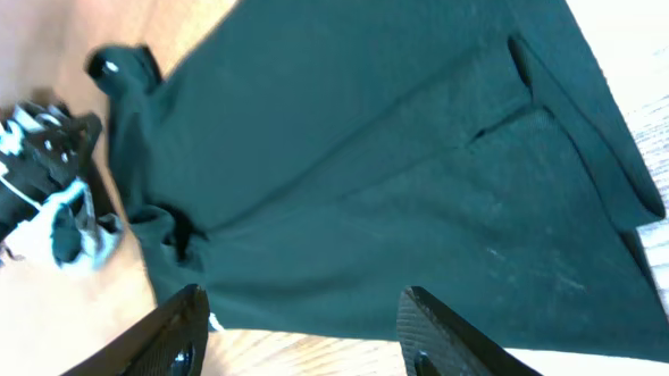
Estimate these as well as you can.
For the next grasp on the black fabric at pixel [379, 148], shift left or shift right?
right

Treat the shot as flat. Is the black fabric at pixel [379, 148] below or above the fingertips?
above

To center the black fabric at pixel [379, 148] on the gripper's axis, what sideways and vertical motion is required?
right 2.2 inches; down 1.0 inches

